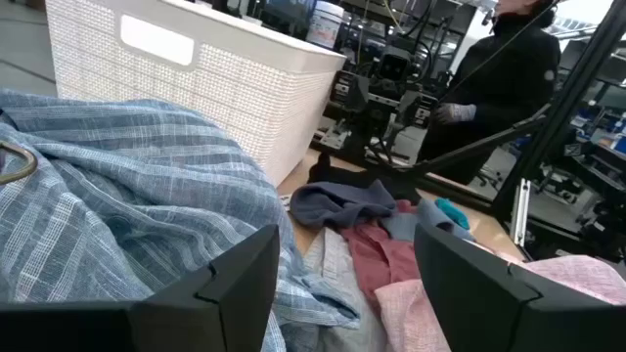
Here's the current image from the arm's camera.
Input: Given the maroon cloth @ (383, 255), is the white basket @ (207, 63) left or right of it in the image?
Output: left
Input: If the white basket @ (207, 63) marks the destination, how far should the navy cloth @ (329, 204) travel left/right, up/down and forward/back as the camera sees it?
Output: 12.5 centimeters left, 15.0 centimeters up, 14.4 centimeters back
